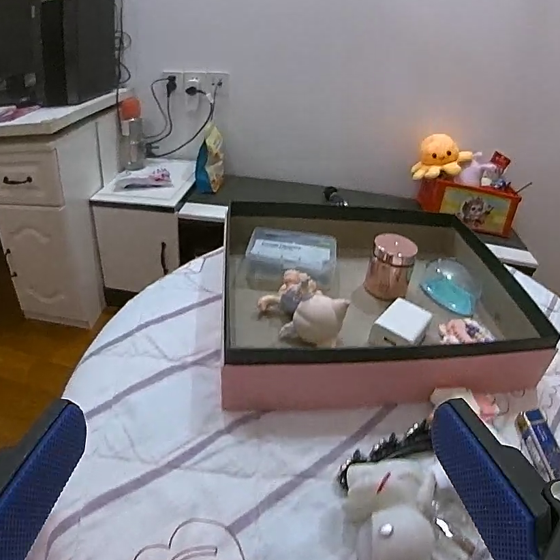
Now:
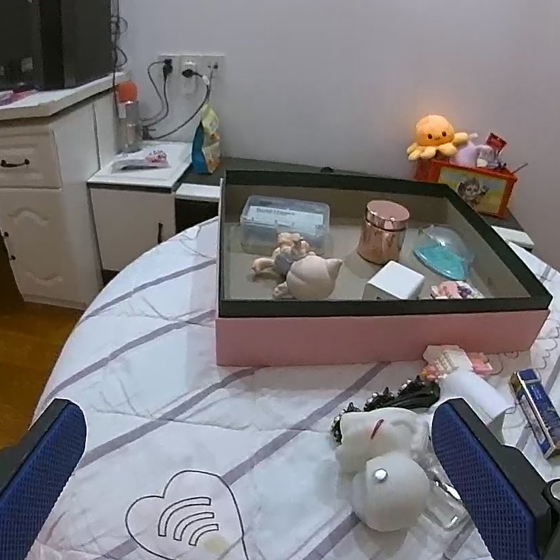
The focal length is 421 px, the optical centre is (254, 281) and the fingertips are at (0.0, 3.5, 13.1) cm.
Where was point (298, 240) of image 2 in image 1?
[304, 280]
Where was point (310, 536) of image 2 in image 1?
out of view
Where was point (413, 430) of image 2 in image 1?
[419, 483]
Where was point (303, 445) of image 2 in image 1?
[309, 493]
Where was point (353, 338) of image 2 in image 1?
[360, 383]
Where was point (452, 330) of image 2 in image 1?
[459, 372]
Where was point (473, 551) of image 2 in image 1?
out of view
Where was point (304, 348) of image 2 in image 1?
[310, 393]
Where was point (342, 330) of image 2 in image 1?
[348, 375]
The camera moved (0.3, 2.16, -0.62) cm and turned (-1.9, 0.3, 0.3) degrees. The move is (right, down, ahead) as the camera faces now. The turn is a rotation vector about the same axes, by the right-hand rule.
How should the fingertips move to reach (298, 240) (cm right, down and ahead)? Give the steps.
Match in image 1: (304, 280)
Lens distortion: small
With the camera's turn undone = (304, 280) rotated by (1.9, -0.3, -0.3) degrees = (302, 266)
Parallax in y = 266 - 240 = 26 px
Pixels from centre = 266 - 281 = -15 px
Depth = (focal length * move down - pixels from centre * move ahead) / parallax = (421 * 2.16 - (-15) * (-0.62)) / 26 = (909.36 - 9.3) / 26 = 900.06 / 26 = 34.6 cm
Right of the camera = (x - centre x) * depth / focal length = (298 - 254) * 34.6 / 421 = 3.6 cm
Down from the camera = (y - centre y) * depth / focal length = (240 - 281) * 34.6 / 421 = -3.4 cm
From the fingertips = (right, down, depth) - fingertips = (3.6, -3.4, 34.6) - (0.0, 3.5, 13.1) = (3.6, -6.9, 21.5) cm
Would the fingertips close on that exact spot? no
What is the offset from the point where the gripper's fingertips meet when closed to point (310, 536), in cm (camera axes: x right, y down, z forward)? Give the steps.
Match in image 1: out of view, so can't triangulate
Depth by eye ~ 19.5 cm
Right of the camera ~ 3.0 cm
Down from the camera ~ 13.7 cm
From the fingertips = (right, down, depth) - fingertips = (3.0, 13.7, 19.5) - (0.0, 3.5, 13.1) = (3.0, 10.2, 6.4) cm
Would the fingertips close on that exact spot? no
